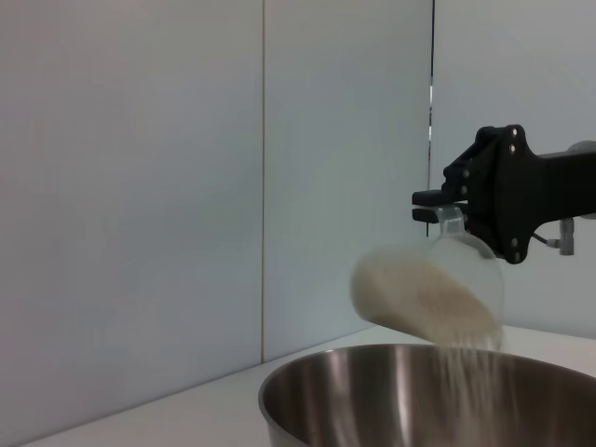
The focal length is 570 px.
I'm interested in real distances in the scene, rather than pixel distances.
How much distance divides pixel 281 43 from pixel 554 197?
40.9 centimetres

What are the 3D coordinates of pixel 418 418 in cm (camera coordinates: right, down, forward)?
(9.1, 13.9, 41.1)

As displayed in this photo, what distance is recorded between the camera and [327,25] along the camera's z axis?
73.9 cm

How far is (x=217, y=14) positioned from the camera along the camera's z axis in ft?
1.973

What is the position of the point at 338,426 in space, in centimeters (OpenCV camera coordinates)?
(3.2, 13.8, 39.2)

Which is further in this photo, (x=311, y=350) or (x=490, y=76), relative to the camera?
(x=490, y=76)

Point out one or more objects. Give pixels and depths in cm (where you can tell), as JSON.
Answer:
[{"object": "falling rice", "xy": [466, 368], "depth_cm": 41.7}, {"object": "tipped cup", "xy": [424, 293]}]

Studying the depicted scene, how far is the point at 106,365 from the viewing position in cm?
52.5

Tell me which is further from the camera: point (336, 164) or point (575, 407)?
point (336, 164)

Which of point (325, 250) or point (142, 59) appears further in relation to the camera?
point (325, 250)

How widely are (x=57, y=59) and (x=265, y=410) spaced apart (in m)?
0.344

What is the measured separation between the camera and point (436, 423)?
16.13 inches

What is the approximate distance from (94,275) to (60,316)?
0.045 meters

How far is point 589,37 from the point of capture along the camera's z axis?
78.3 cm

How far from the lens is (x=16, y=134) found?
455 millimetres

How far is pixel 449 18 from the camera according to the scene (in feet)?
3.002

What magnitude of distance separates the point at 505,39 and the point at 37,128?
687 millimetres

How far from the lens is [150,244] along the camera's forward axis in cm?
55.5
